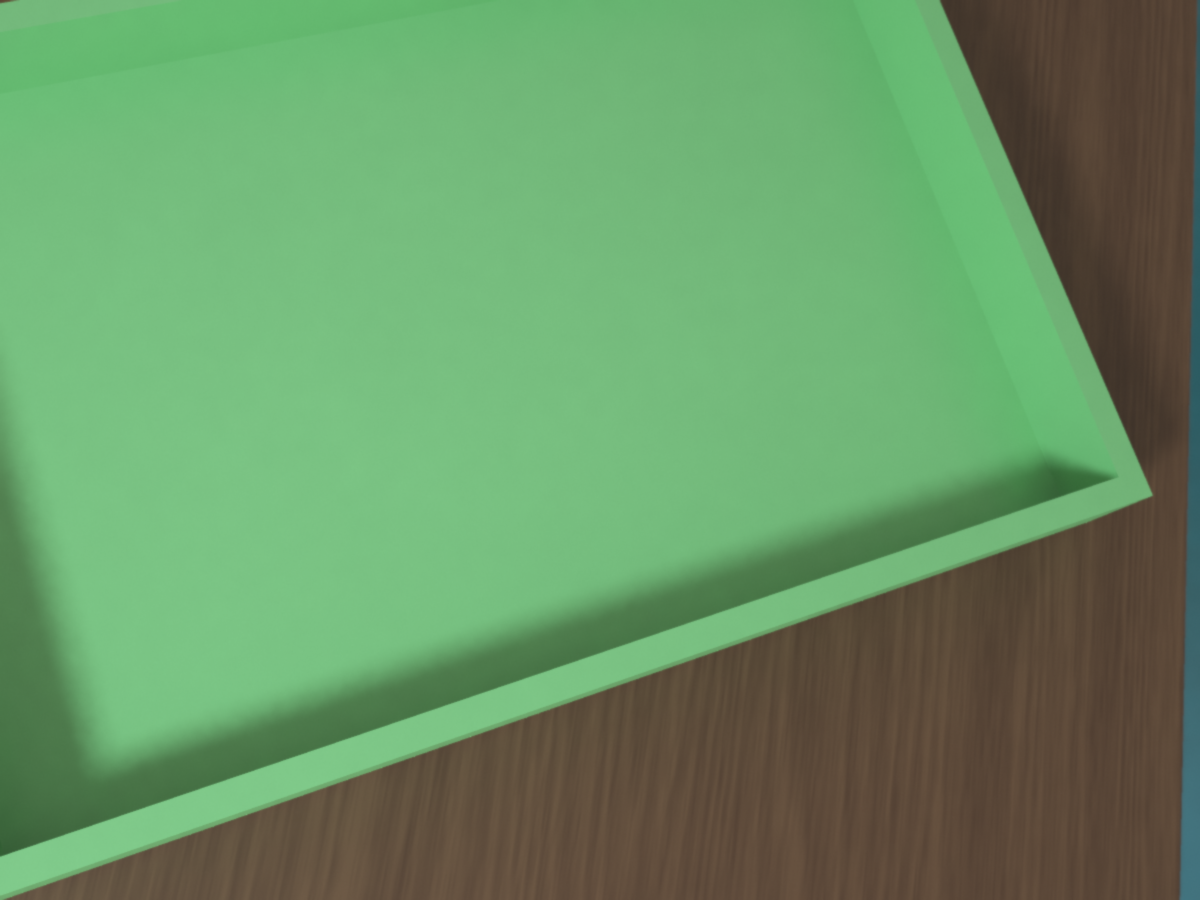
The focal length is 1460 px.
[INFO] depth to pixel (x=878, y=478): 39 cm.
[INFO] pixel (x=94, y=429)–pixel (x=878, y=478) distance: 20 cm.
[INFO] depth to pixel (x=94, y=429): 35 cm.
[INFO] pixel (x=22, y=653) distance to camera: 33 cm.
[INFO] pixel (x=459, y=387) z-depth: 37 cm.
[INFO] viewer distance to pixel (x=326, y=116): 38 cm.
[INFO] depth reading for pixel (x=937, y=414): 40 cm.
